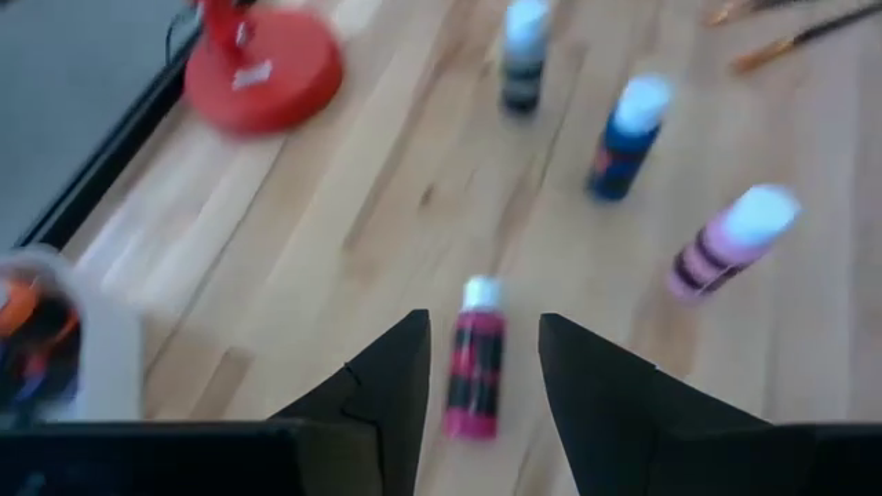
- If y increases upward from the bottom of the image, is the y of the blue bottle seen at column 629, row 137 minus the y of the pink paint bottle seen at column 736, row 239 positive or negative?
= positive
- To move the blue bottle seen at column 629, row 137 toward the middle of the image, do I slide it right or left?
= left
